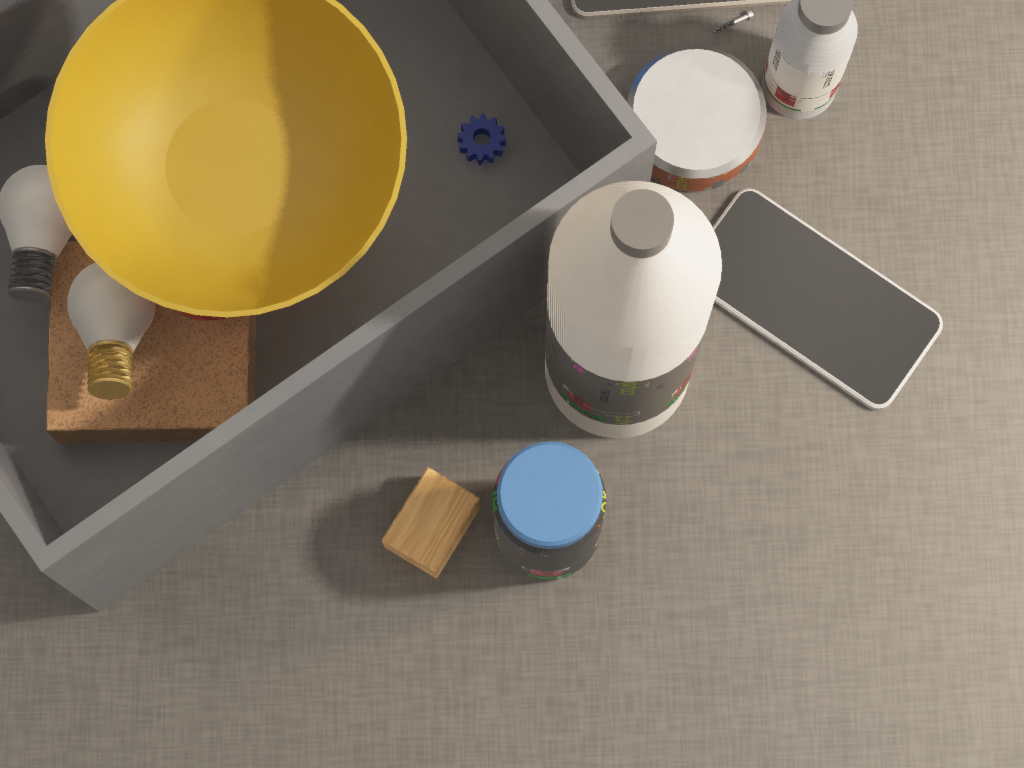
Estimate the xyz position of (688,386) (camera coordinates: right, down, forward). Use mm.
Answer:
(107, 2, 1409)

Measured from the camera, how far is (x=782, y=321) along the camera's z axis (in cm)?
140.9

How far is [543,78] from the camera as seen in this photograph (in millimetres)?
1364

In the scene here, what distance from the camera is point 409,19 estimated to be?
1.46m

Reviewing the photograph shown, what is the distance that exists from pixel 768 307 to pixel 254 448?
334 mm

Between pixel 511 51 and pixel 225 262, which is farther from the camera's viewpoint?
pixel 511 51

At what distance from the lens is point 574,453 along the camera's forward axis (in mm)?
1274

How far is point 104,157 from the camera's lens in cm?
129.1

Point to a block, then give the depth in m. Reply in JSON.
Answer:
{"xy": [431, 522], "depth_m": 1.361}

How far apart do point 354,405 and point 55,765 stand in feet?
0.90

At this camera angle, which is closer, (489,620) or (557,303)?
(557,303)

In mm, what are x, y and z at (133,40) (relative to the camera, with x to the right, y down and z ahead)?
(-208, -189, 1283)

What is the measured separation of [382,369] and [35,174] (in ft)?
0.78

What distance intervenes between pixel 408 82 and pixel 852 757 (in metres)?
0.49

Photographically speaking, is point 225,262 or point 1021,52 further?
point 1021,52

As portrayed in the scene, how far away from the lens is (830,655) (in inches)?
54.06

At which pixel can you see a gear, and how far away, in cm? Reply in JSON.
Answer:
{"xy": [476, 130], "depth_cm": 143.2}

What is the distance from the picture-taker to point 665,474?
1397 millimetres

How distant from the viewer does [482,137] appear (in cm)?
144.1
